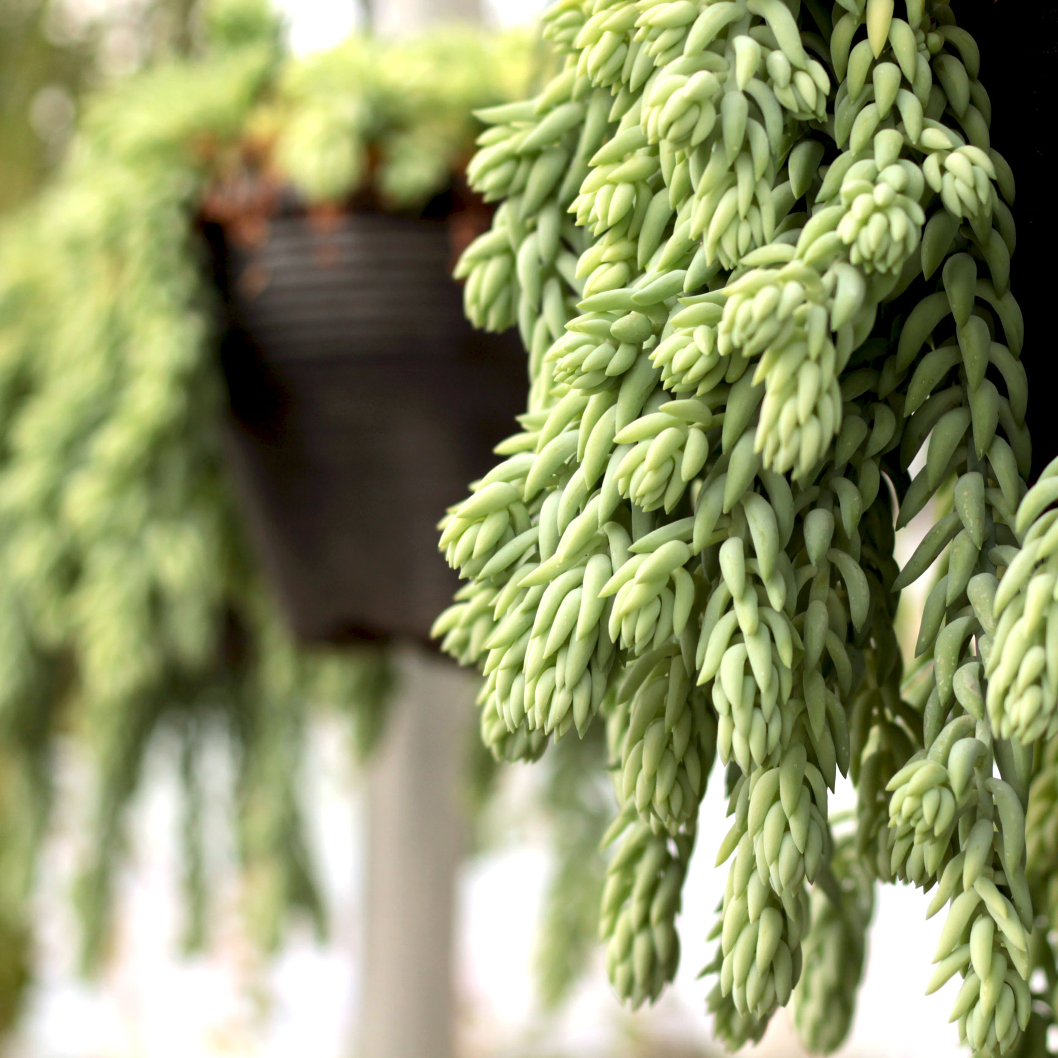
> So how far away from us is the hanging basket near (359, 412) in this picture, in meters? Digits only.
0.770
